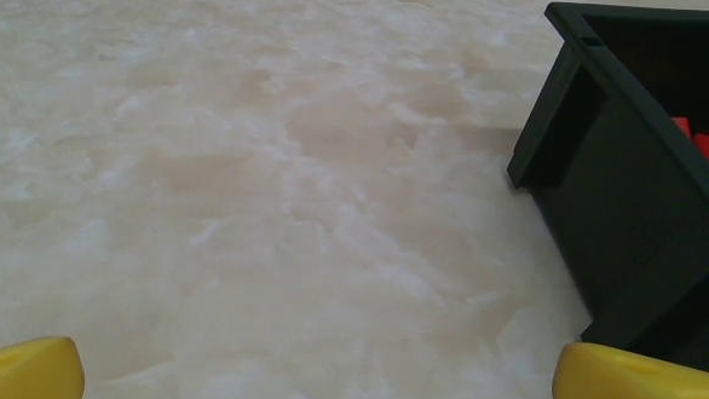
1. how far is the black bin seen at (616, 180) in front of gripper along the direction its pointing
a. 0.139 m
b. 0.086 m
b
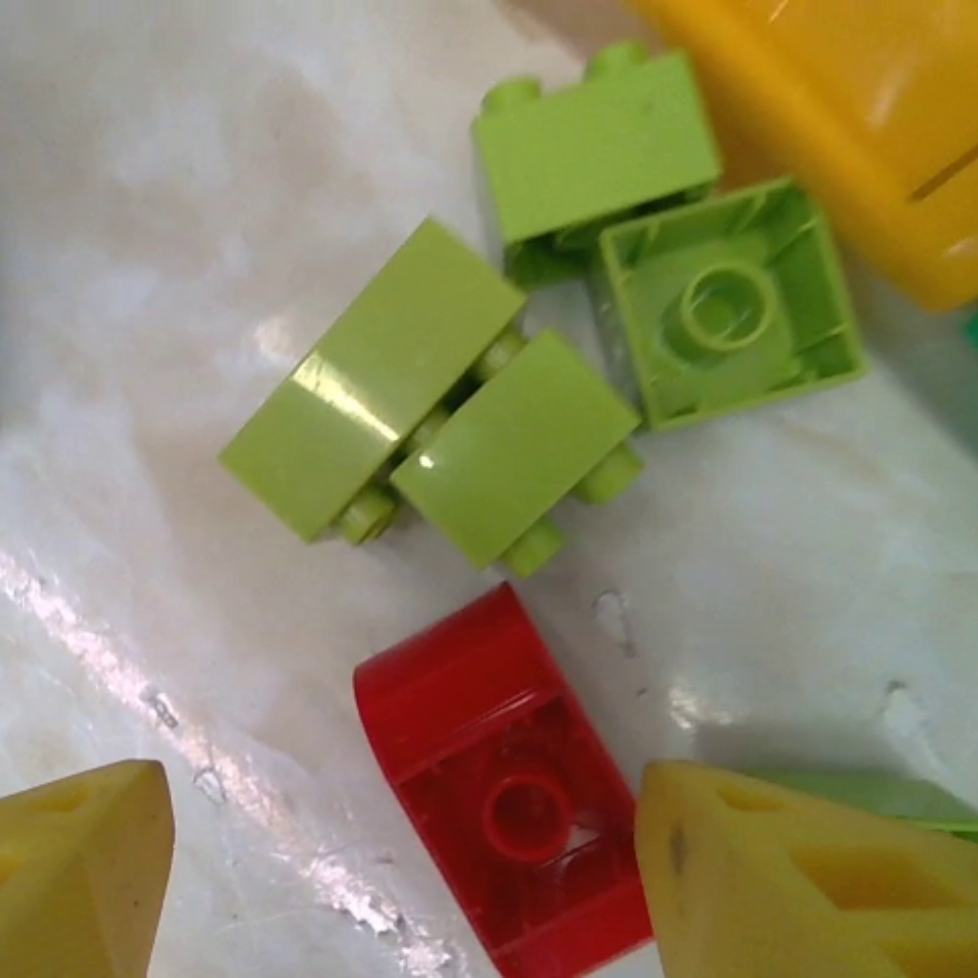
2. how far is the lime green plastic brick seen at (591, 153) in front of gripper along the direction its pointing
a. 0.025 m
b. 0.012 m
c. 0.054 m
c
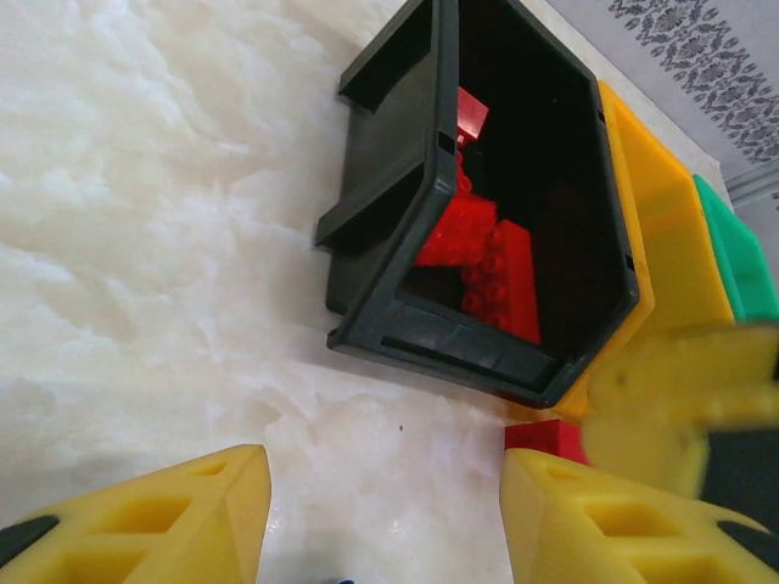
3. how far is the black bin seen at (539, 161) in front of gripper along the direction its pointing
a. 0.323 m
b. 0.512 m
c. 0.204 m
c
